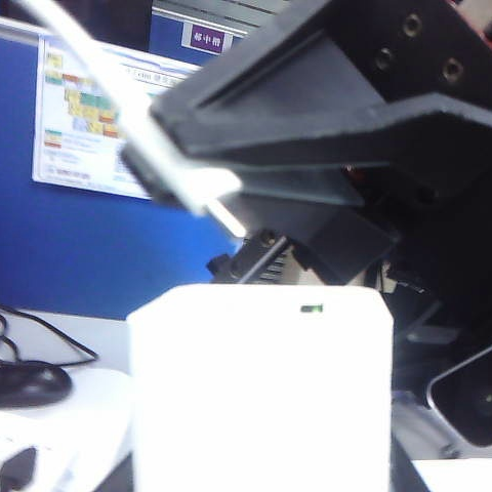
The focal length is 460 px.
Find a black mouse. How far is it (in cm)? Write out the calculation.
Position in the image: (10, 386)
Edge pixels: (24, 366), (26, 406)
Apparent size = √((26 - 24)² + (406 - 366)²) = 40 px
Physical size ≈ 4.8 cm
Distance from the camera = focal length · physical size / apparent size = 460 · 4.8 / 40 = 55.2 cm
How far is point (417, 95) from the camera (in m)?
0.124
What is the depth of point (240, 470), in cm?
7.4
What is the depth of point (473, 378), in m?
0.139
